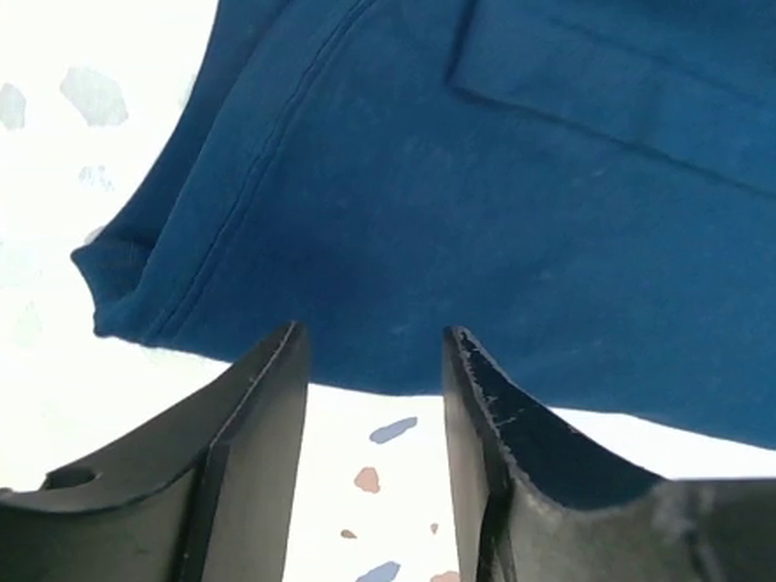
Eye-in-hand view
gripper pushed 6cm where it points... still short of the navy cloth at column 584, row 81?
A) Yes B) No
A) Yes
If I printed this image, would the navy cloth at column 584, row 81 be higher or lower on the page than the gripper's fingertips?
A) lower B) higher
B) higher
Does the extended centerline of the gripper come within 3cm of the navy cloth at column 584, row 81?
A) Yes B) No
B) No
